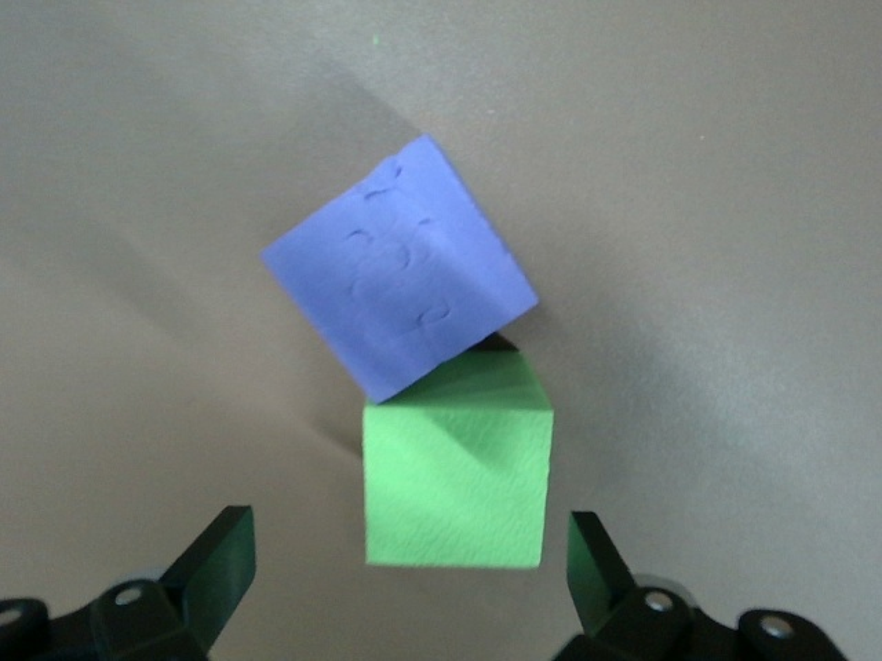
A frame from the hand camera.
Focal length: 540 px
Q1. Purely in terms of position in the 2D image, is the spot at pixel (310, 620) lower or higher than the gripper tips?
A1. In the 2D image, the spot at pixel (310, 620) appears lower than the gripper tips.

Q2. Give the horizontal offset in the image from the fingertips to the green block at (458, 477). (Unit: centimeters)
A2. Looks like 1.5 cm right.

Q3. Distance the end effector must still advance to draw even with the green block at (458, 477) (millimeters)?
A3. It's 14 mm.

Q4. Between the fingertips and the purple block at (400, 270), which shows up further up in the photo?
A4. In the photo, the purple block at (400, 270) appears further up.

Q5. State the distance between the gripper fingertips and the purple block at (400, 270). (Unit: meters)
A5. Around 0.082 m to the purple block at (400, 270).

